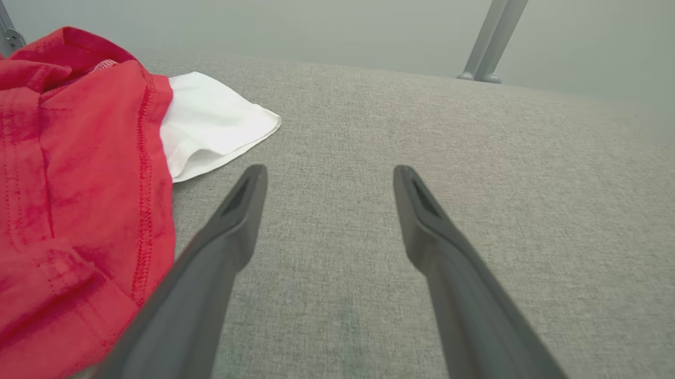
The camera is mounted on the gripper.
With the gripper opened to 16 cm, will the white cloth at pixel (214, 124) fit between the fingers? Yes.
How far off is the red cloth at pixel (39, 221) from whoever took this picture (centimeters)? About 16.1 cm.
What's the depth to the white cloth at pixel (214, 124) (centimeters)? About 22.1 cm.
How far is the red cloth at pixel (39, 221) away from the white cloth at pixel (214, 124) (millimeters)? About 111 mm.
